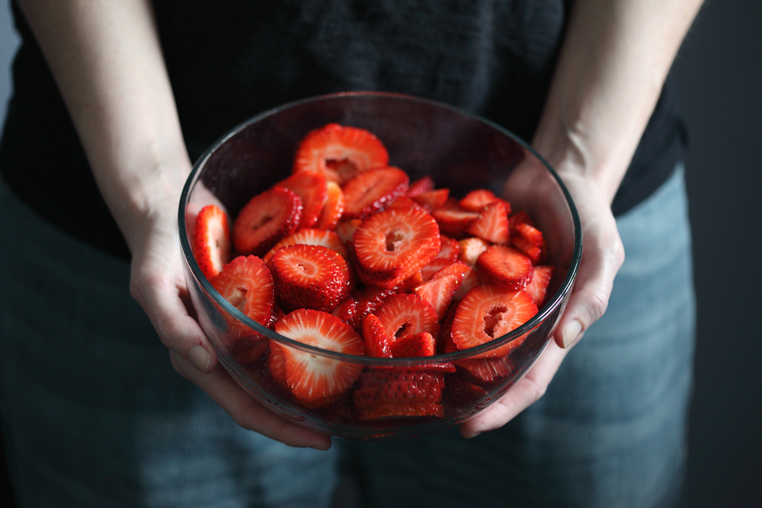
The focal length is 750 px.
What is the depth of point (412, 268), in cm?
34.0
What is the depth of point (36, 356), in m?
0.471
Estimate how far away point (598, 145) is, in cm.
40.5
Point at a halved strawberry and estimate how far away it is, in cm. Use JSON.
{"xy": [340, 152], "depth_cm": 40.3}
